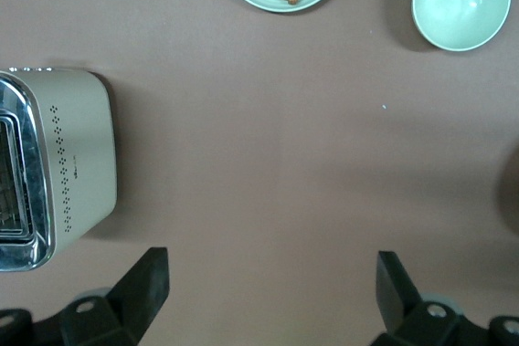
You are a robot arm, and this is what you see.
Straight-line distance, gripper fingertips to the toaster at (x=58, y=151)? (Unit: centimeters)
39.9 cm

